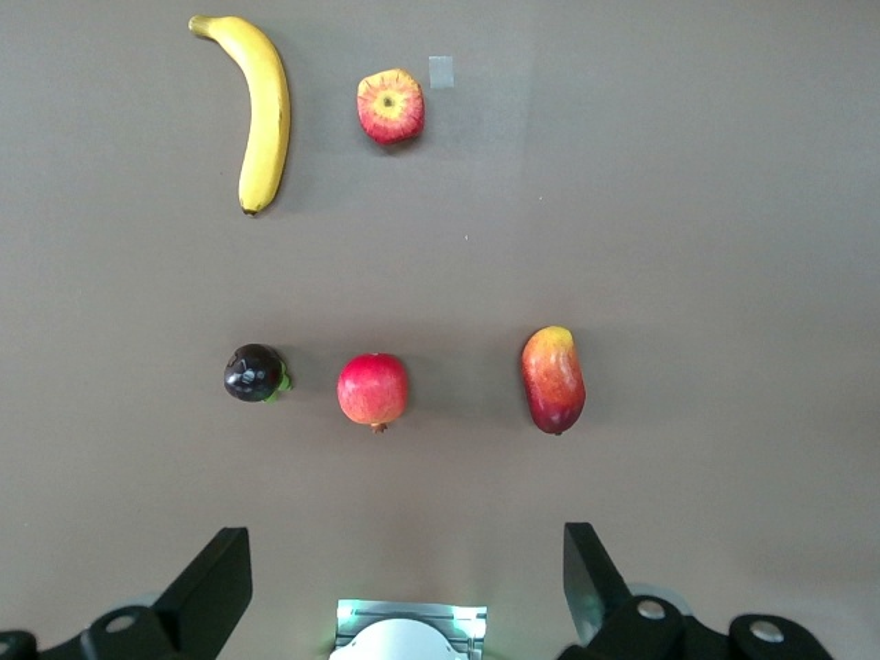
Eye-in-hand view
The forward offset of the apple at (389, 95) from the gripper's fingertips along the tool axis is 13.8 inches.
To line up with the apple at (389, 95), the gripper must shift left.
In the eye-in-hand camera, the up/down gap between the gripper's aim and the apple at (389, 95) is 10.0 inches up.
